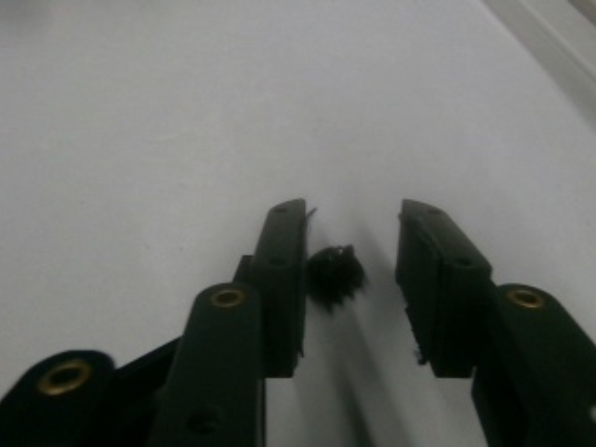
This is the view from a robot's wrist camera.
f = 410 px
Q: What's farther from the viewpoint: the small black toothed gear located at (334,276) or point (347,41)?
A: point (347,41)
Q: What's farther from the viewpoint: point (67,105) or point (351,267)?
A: point (67,105)
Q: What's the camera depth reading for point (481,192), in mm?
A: approx. 123 mm
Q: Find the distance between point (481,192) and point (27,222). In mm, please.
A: approx. 135 mm
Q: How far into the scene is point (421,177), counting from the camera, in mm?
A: approx. 126 mm
